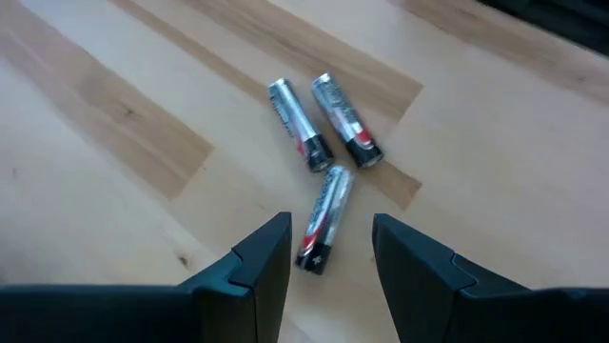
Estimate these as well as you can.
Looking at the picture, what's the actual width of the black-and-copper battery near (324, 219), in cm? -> 1.3 centimetres
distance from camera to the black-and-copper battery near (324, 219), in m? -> 0.138 metres
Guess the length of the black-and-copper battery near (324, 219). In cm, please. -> 4.9 centimetres
